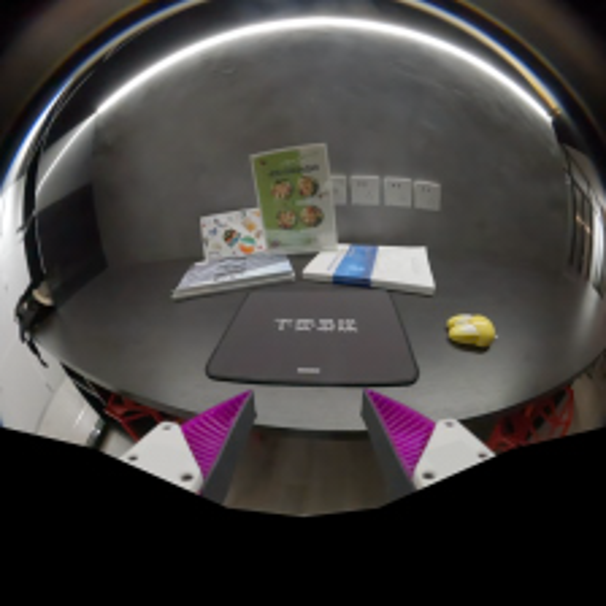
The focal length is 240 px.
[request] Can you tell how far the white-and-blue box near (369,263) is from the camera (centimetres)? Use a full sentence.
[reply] The camera depth at the white-and-blue box near (369,263) is 55.8cm.
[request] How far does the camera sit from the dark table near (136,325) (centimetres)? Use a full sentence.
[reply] The dark table near (136,325) lies at roughly 41.9cm from the camera.
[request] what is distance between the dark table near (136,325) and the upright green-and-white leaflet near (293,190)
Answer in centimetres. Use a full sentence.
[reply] In the real scene, the dark table near (136,325) and the upright green-and-white leaflet near (293,190) are separated by 52.1cm, point to point.
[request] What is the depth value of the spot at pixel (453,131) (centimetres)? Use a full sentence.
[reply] Seen from the camera, the spot at pixel (453,131) lies at a depth of 47.7cm.
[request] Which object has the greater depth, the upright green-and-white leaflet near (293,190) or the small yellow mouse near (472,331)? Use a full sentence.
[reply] Of the upright green-and-white leaflet near (293,190) and the small yellow mouse near (472,331), the one farther from the camera is the upright green-and-white leaflet.
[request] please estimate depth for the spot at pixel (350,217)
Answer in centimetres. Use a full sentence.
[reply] The camera sees the spot at pixel (350,217) at a depth of 68.6cm.
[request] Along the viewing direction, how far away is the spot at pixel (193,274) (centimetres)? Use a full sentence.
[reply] The camera is separated from the spot at pixel (193,274) by 60.7cm.
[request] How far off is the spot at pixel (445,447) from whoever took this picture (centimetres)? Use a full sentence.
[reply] The estimated depth of the spot at pixel (445,447) from the camera is 6.8cm.
